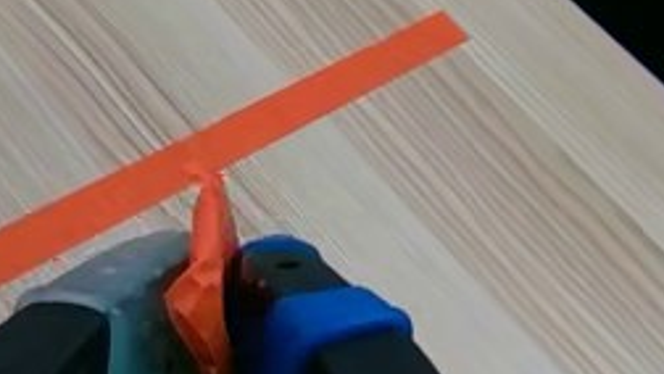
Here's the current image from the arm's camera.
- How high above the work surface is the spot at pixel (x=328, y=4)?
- 0.0 centimetres
